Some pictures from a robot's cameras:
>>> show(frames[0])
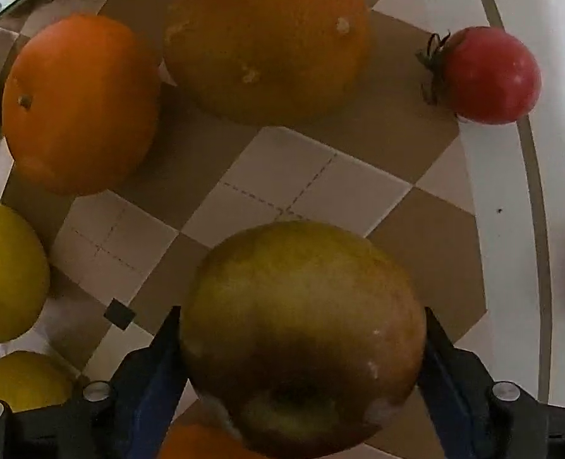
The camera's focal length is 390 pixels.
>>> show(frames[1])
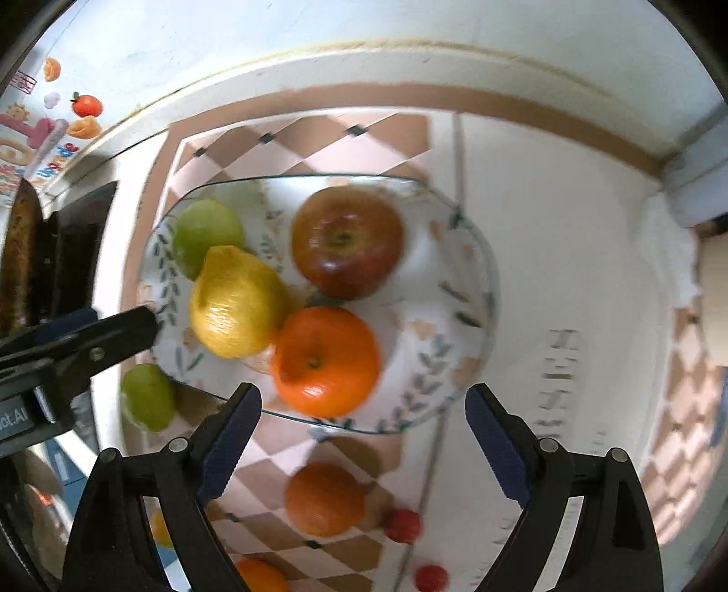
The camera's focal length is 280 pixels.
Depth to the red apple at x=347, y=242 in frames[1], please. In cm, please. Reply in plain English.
Maybe 12.9 centimetres.
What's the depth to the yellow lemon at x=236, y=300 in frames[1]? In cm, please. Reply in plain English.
Depth: 13.5 centimetres.
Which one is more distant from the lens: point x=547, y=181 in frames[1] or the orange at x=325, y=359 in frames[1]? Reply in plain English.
Point x=547, y=181 in frames[1], it's more distant.
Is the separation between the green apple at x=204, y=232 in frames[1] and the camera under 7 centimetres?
no
